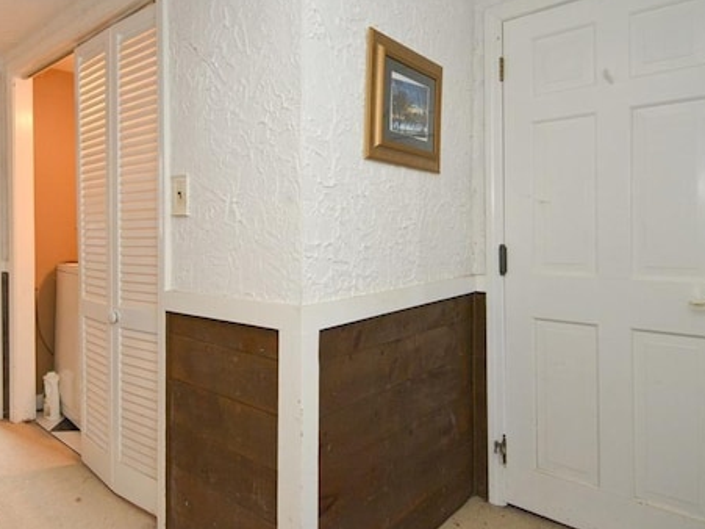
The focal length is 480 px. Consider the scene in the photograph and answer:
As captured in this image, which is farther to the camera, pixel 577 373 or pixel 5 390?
pixel 5 390

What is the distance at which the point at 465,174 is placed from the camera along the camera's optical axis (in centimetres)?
198

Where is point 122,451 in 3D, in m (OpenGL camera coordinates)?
(-0.96, -0.77, -1.93)

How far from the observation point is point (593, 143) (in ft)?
5.88

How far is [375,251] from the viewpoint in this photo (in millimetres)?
1509

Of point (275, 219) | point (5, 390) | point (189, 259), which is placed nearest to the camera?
point (275, 219)

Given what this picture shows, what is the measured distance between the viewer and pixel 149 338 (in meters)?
1.78

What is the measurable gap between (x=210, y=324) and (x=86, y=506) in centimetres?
109

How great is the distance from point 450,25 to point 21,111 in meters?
2.38

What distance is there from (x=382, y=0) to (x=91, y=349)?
75.2 inches

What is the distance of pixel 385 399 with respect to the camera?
156 centimetres

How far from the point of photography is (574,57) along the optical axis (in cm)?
180

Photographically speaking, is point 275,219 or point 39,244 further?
point 39,244

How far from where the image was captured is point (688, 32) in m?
1.62

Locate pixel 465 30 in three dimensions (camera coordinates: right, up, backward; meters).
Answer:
(0.44, 0.94, -1.92)

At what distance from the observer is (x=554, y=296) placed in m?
1.91

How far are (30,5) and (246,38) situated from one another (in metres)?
1.46

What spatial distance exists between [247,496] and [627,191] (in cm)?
160

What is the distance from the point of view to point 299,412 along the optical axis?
1.26m

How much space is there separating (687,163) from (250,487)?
171 centimetres

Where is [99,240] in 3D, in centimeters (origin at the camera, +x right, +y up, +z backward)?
(-114, 11, -202)

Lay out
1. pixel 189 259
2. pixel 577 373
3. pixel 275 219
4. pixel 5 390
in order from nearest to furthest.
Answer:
pixel 275 219, pixel 189 259, pixel 577 373, pixel 5 390

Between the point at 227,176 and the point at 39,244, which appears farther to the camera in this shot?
the point at 39,244
